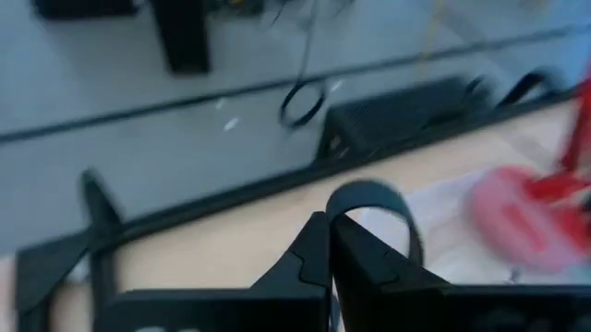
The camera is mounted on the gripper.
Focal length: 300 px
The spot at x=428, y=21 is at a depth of 271 cm.
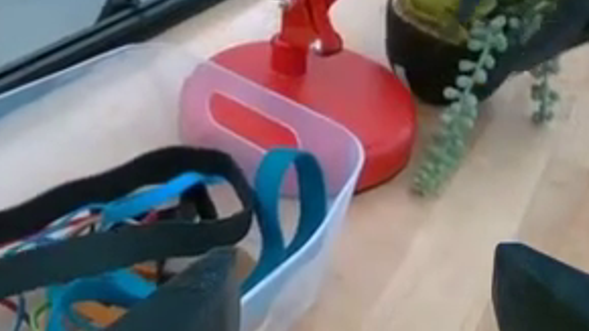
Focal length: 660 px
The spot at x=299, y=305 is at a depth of 31 cm.
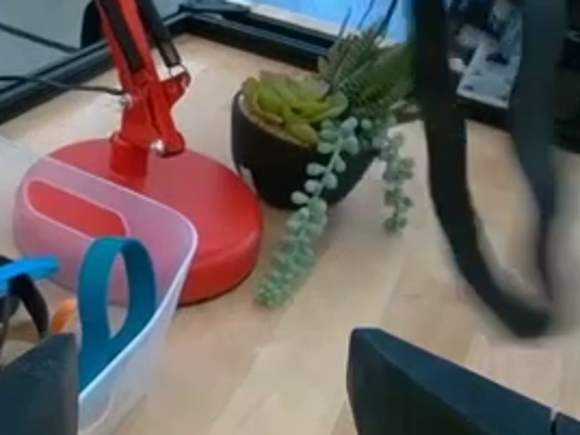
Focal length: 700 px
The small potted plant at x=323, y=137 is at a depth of 44 cm.
